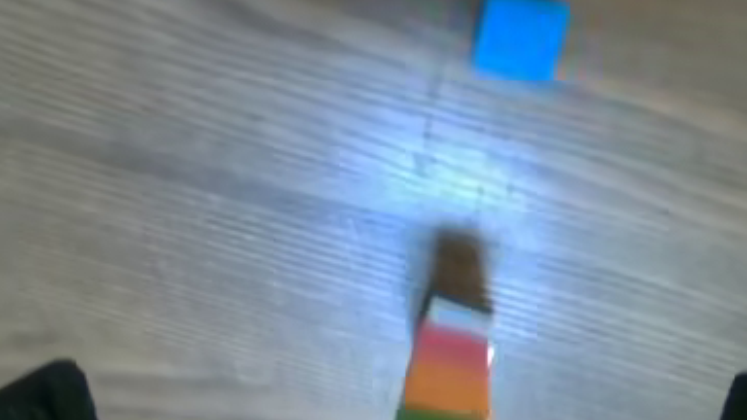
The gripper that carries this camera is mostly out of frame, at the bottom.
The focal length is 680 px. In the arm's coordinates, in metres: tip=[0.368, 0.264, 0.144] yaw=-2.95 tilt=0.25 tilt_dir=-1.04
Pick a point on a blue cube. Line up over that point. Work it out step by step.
Blue cube: at (523, 33)
Where the gripper would land: (445, 169)
Error right in the image ≈ 0.023 m
Error up in the image ≈ 0.051 m
Image right, in the arm's axes = (cos(yaw), sin(yaw)) = (cos(-2.95), sin(-2.95)) = (-0.982, -0.190)
Image up, in the arm's axes = (-sin(yaw), cos(yaw)) = (0.190, -0.982)
Move = error right × image right + error up × image up = 0.023 × (-0.982, -0.190) + 0.051 × (0.190, -0.982) = (-0.013, -0.054) m
New position = tip + move = (0.368, 0.264) + (-0.013, -0.054) = (0.355, 0.210) m
Distance to move = √((-0.013)² + (-0.054)²) = 0.056 m
Lined up to begin with (within 0.02 m)? 0.056 ≥ 0.02, so no
